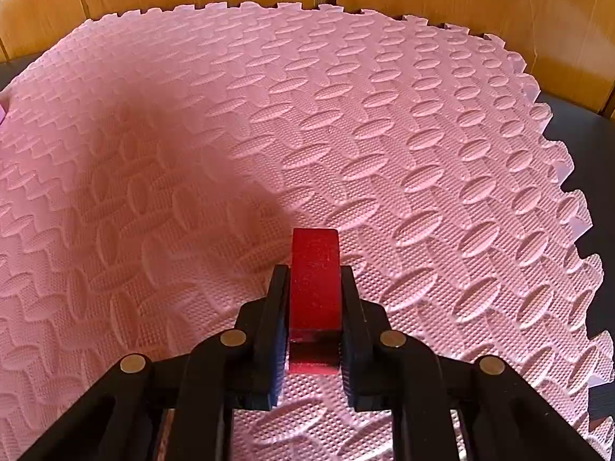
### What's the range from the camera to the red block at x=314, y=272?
About 10.0 cm

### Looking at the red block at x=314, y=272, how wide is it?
About 1.5 cm

